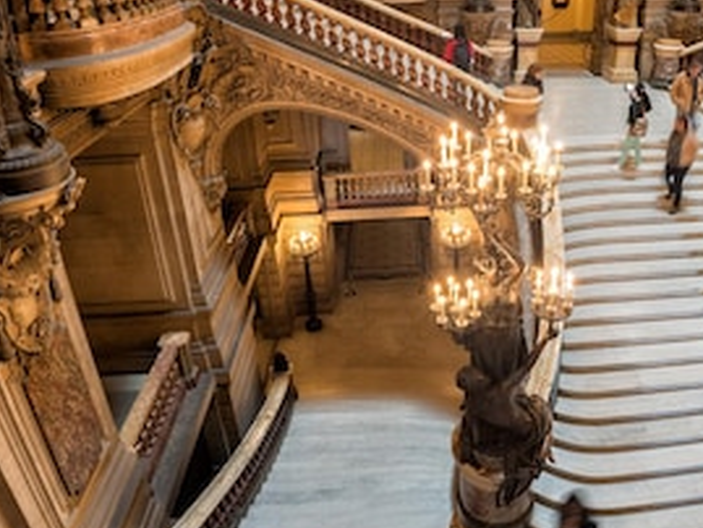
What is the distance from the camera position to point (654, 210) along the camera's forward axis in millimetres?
10062

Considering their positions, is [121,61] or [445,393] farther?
[445,393]

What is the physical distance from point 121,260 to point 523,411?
5.66m

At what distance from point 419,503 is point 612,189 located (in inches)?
191

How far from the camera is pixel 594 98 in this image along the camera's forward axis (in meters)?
13.3

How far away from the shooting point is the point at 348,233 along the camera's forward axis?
58.1 feet

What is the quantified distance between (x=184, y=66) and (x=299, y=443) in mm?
5249

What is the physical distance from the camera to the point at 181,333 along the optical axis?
10.4 metres

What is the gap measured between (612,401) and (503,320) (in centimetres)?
276

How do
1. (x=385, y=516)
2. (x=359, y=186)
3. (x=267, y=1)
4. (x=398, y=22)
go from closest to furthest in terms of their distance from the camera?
(x=385, y=516) < (x=267, y=1) < (x=398, y=22) < (x=359, y=186)

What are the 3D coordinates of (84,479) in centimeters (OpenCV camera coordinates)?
(-212, 174, 705)

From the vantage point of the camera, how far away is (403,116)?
10.9m

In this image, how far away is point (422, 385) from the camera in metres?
13.2

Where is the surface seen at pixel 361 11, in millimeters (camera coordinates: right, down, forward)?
(200, -4196, 12797)

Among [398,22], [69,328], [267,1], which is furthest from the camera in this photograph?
[398,22]

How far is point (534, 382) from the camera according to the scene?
8035 mm

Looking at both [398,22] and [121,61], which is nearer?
[121,61]

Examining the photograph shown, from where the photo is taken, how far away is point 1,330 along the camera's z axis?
5747 millimetres

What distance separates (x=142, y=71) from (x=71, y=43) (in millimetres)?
838

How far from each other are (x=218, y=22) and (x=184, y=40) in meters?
2.37

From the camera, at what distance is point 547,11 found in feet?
61.1

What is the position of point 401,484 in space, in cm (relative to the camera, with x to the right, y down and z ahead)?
(64, 257, 950)

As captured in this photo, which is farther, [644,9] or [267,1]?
[644,9]
